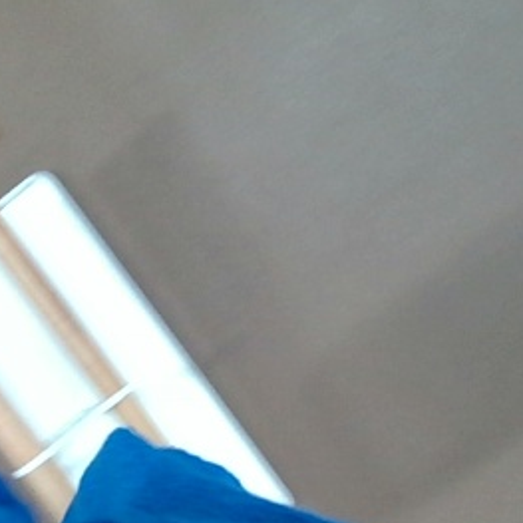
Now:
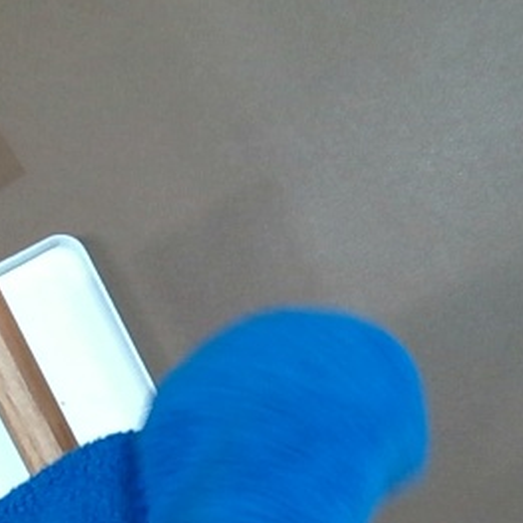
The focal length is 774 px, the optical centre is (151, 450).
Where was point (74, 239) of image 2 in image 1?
[49, 173]
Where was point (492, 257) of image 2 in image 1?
[332, 134]
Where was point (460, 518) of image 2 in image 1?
[339, 319]
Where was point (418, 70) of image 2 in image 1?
[260, 10]
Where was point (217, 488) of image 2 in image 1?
moved
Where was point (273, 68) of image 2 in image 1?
[160, 28]
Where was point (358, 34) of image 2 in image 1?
out of view
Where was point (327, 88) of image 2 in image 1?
[199, 35]
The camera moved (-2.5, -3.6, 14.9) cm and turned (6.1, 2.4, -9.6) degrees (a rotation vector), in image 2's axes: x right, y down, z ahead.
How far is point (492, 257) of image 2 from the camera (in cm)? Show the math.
Same point in image 1: (332, 134)
Lens distortion: small
With the camera's turn undone = (332, 134) rotated by (-6.1, -2.4, 9.6) degrees = (334, 259)
Disparity in x = 334 - 492 = -158 px
Pixels from centre = 334 - 151 = 183 px
Depth = (focal length * move right - pixels from centre * move ahead) / disparity = (774 * (-2.5) - 183 * 14.9) / (-158) = (-1935 - 2726.7) / (-158) = -4661.7 / (-158) = 29.5 cm
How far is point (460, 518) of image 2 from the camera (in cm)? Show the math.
Same point in image 1: (339, 319)
Lens distortion: small
With the camera's turn undone = (339, 319) rotated by (-6.1, -2.4, 9.6) degrees = (315, 433)
Disparity in x = 315 - 460 = -145 px
Pixels from centre = 315 - 151 = 164 px
Depth = (focal length * move right - pixels from centre * move ahead) / disparity = (774 * (-2.5) - 164 * 14.9) / (-145) = (-1935 - 2443.6) / (-145) = -4378.6 / (-145) = 30.2 cm
